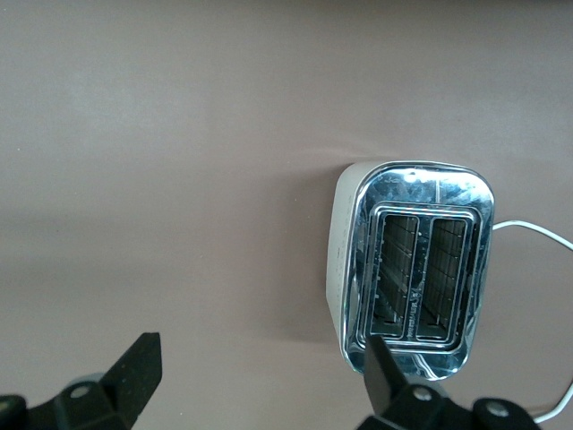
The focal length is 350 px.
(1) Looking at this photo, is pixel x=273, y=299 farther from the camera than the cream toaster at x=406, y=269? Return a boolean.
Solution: true
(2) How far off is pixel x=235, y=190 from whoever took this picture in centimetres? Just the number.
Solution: 53.5
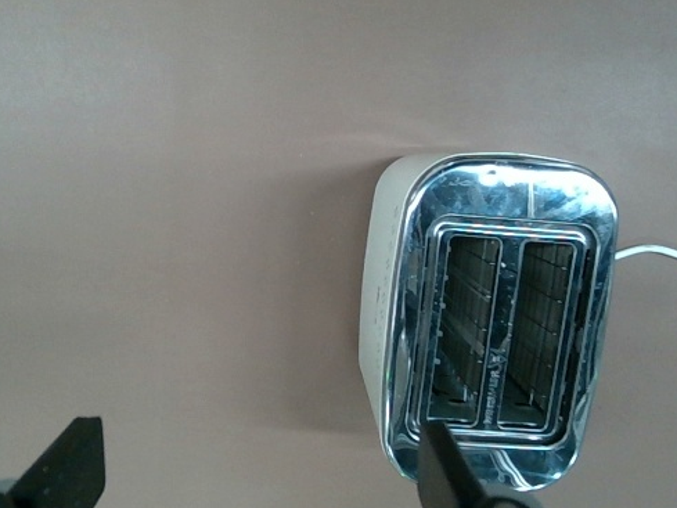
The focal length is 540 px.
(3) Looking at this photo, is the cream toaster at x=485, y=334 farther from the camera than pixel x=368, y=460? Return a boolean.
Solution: false
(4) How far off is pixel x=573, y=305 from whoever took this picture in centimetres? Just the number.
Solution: 38.9
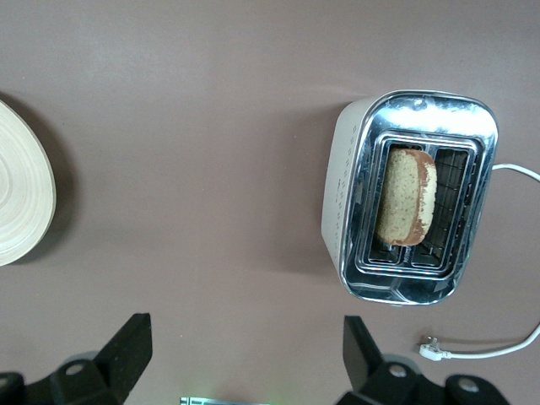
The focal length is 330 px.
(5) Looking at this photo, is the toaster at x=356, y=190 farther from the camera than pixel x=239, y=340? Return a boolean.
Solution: false
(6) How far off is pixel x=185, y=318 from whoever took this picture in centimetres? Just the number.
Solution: 60.2
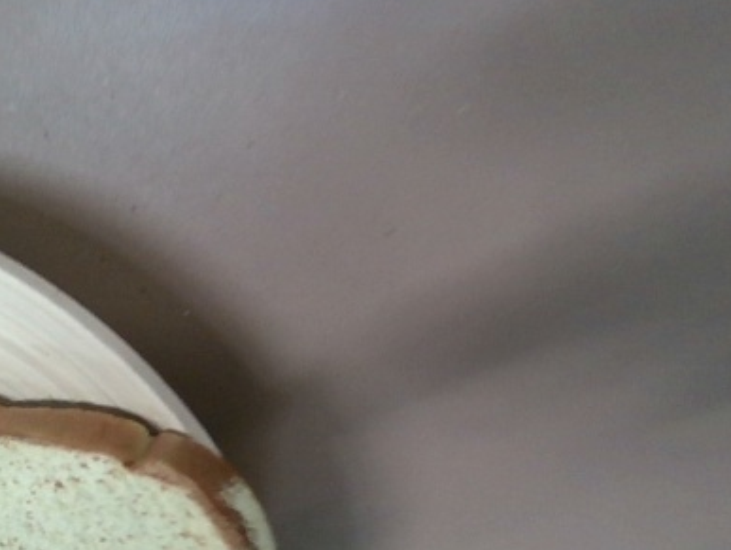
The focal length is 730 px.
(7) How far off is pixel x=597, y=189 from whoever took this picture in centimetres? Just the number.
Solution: 22.2
